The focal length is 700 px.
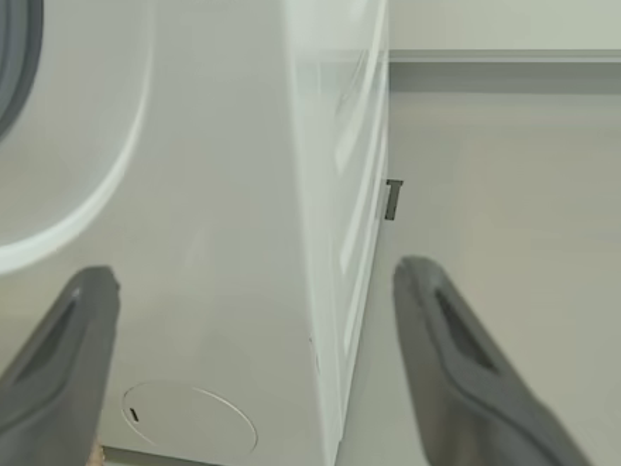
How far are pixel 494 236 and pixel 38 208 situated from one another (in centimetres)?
52.3

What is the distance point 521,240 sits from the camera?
78.8 centimetres

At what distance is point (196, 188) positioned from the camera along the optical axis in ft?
1.216

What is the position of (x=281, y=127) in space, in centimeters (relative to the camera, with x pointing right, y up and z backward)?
(-1.4, 5.0, -33.4)

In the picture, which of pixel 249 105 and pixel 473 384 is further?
pixel 249 105

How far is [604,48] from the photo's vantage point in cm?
94.4

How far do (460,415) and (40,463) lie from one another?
0.048 m

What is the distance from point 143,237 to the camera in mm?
403

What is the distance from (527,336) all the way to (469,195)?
220 mm

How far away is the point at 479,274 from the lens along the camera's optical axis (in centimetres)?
75.2

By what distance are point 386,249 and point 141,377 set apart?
1.176 ft

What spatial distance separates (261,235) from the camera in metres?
0.384

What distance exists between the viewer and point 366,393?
64.4cm

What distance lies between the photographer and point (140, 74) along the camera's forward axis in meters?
0.337

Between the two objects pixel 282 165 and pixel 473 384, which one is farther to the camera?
pixel 282 165

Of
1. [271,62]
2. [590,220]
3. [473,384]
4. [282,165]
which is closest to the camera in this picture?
[473,384]

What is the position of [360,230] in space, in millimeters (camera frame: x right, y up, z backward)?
(42, 2, -617)

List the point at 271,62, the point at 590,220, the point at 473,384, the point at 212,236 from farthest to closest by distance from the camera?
the point at 590,220
the point at 212,236
the point at 271,62
the point at 473,384

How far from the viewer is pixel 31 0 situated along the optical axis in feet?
1.088

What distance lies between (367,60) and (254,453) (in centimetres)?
31.7

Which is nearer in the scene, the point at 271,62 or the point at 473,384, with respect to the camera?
the point at 473,384

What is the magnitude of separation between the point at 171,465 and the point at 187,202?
31.0cm

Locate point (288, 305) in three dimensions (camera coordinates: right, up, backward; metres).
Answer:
(-0.014, -0.043, -0.420)
